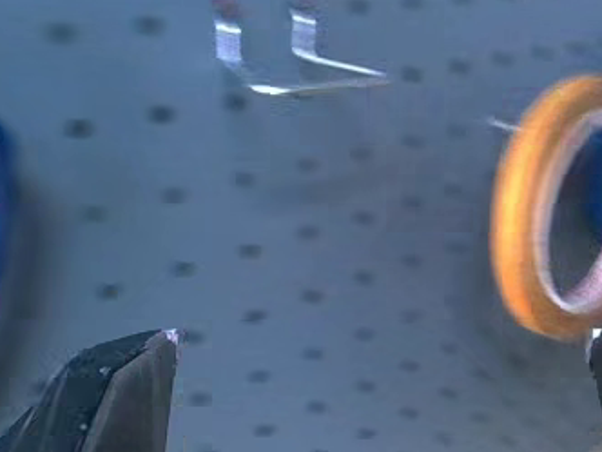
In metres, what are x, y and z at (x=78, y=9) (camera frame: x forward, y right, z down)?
(0.191, -0.057, -0.055)

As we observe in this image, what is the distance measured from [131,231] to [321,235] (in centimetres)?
7.0

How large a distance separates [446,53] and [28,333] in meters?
0.17

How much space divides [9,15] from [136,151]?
0.05 metres

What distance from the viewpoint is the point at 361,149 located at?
254 millimetres

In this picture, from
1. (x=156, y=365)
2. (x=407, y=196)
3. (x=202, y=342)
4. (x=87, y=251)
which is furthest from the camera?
(x=407, y=196)

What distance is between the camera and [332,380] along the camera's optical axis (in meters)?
0.28

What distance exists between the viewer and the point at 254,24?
21.9 cm

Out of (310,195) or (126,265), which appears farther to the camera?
(310,195)

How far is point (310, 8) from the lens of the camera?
0.23 meters

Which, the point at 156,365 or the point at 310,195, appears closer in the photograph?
the point at 156,365

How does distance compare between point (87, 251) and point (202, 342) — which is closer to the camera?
point (87, 251)

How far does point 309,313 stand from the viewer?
261 millimetres

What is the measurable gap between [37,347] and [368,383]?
13.5cm

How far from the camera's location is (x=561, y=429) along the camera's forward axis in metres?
0.38

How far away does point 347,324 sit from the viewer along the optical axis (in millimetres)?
273

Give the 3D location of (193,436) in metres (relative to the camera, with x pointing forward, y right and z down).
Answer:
(0.247, -0.038, 0.074)

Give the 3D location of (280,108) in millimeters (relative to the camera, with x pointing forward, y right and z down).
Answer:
(231, -6, -37)

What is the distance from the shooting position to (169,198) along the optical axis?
0.22 meters

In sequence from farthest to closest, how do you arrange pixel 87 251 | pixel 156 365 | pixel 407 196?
pixel 407 196 → pixel 87 251 → pixel 156 365

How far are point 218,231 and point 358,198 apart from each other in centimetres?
5.5

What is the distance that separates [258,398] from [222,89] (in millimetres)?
111

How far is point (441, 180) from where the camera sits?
279mm
